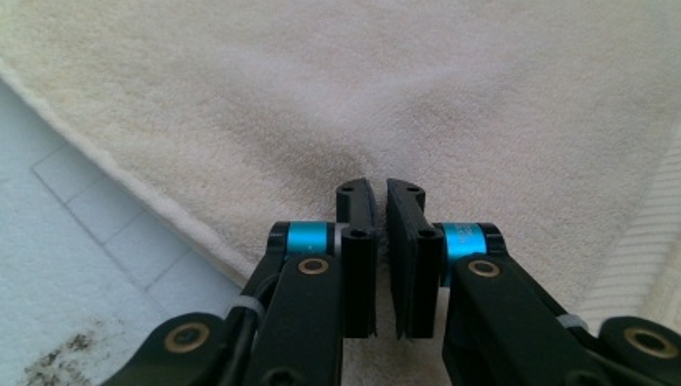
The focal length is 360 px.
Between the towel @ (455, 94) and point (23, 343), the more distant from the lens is the towel @ (455, 94).
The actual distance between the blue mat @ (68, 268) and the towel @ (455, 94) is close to 15.3 centimetres.
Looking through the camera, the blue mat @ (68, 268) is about 11.5 centimetres away.
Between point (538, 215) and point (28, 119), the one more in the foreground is point (538, 215).
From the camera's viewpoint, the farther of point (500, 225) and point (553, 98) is point (553, 98).
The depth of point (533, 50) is 16.8 centimetres.
